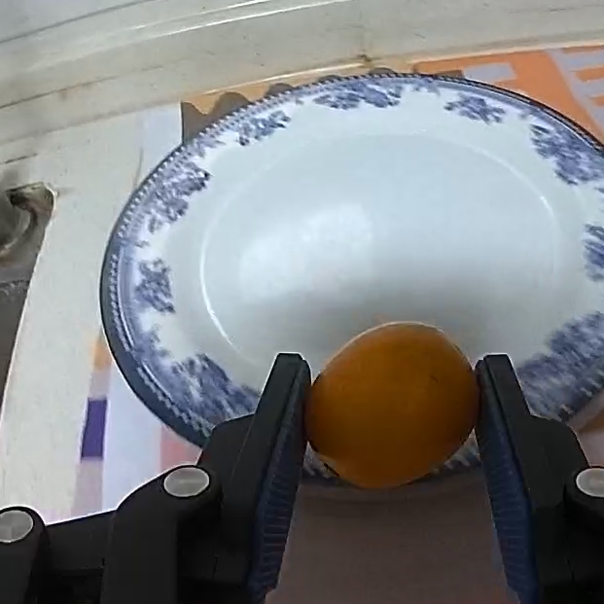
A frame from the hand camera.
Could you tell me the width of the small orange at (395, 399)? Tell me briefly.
Approximately 1.3 inches.
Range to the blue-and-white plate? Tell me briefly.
The depth is 10.0 inches.
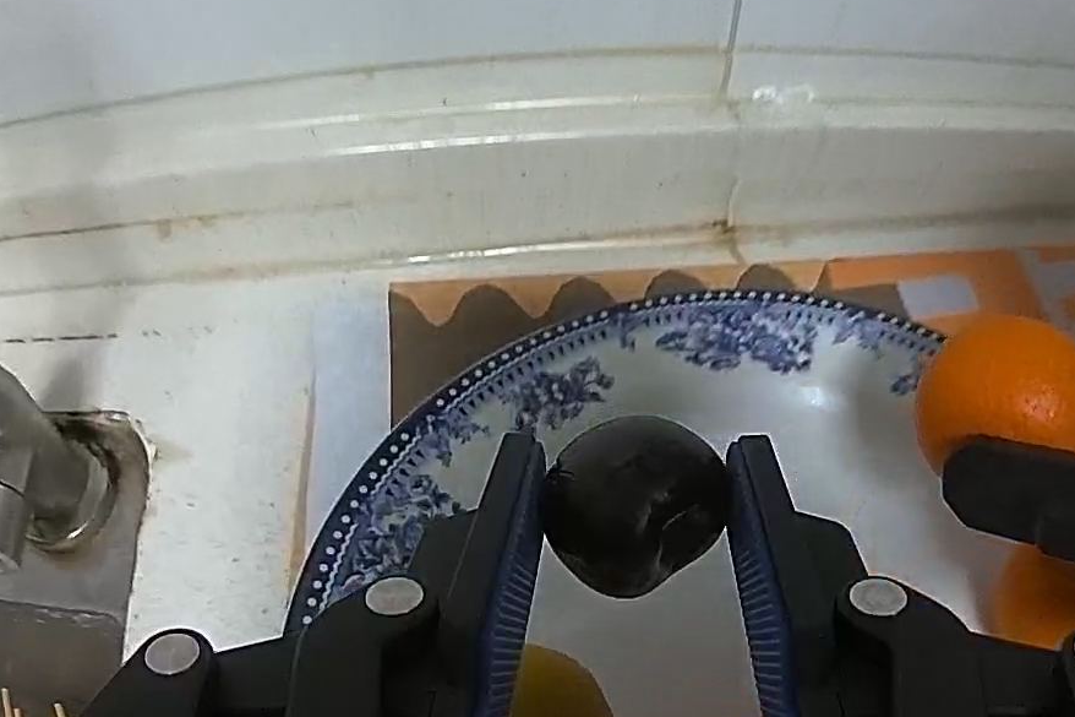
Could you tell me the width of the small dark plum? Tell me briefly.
Approximately 1.1 inches.
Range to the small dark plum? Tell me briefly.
The depth is 4.2 inches.
